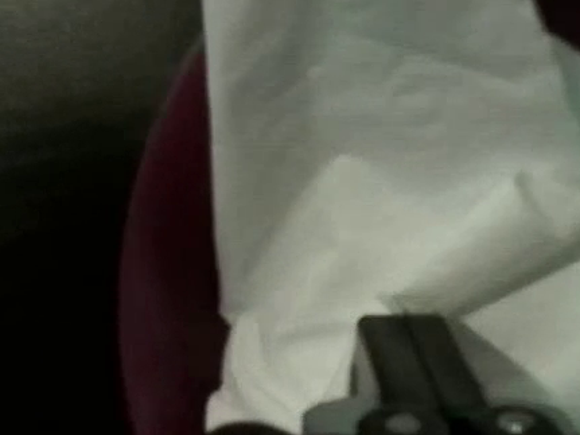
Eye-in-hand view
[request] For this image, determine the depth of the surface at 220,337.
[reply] 20.0 centimeters
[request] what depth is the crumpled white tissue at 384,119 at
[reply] 17.1 centimeters
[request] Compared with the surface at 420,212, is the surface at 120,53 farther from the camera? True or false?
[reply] true
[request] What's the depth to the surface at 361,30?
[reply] 16.8 centimeters
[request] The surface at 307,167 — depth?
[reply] 17.2 centimeters
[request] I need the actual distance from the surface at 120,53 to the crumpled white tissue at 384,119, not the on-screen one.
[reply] 5.9 centimeters
